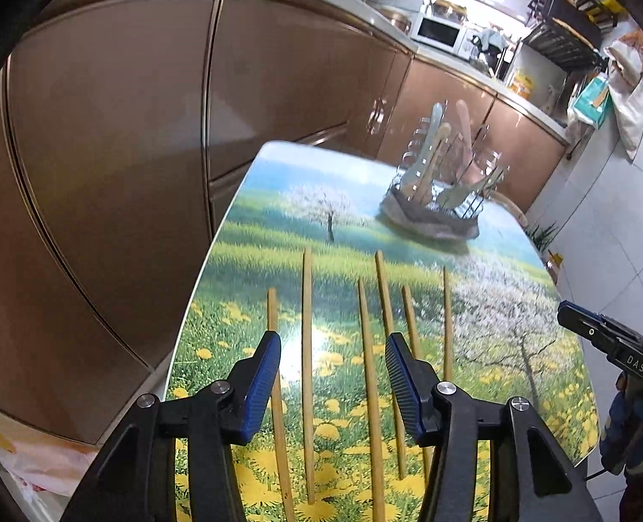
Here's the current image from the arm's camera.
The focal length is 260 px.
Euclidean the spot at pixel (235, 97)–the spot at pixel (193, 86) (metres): 0.09
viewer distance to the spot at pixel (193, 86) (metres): 0.24
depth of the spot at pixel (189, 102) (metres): 0.25
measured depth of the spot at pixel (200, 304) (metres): 0.20
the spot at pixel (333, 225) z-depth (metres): 0.31
